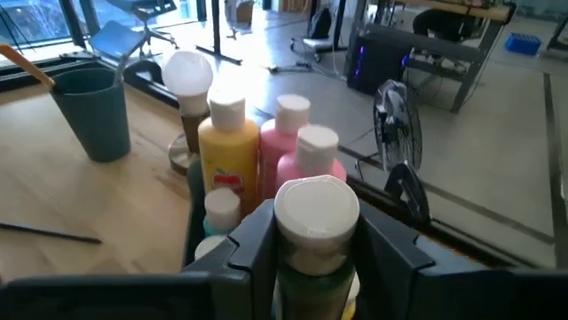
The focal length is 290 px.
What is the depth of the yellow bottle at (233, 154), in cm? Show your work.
Actual span ~ 4.6 cm
Opposite edges: (201, 154), (257, 154)
Span in the image = 257 - 201 = 56 px
Depth = focal length * actual span / span in the image = 290 * 4.6 / 56 = 23.8 cm
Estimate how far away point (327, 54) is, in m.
3.530
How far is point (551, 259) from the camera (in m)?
1.422
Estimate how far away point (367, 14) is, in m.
2.947
